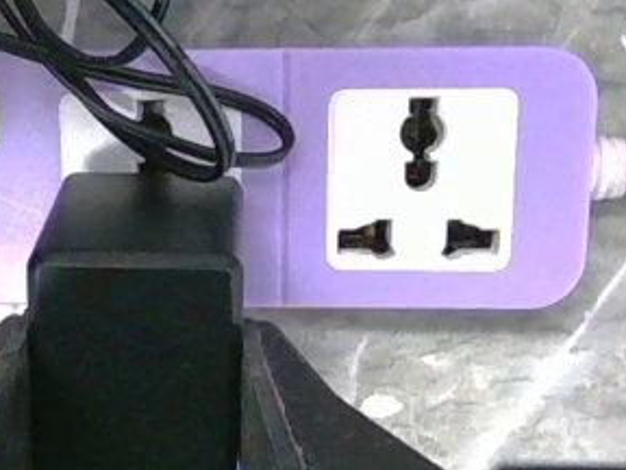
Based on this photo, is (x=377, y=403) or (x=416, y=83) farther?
(x=377, y=403)

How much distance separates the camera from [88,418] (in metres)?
0.13

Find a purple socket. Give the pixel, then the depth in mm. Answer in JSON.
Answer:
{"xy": [546, 172], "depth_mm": 178}

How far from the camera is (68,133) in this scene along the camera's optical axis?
0.17 m

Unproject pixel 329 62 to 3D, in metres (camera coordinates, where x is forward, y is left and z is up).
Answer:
(0.171, -0.002, 0.031)

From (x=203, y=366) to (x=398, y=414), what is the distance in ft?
0.32

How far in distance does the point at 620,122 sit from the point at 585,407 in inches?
2.51

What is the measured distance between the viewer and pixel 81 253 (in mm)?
126

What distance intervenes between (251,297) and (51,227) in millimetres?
53

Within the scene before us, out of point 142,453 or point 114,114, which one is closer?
point 142,453

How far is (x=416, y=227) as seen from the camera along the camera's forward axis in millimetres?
179

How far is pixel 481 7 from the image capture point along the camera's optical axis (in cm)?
20.1

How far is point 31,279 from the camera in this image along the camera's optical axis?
12.6 centimetres

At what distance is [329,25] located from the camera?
0.655 ft

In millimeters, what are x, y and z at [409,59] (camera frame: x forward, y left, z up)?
(172, -17, 31)

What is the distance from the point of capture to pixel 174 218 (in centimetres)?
14.1
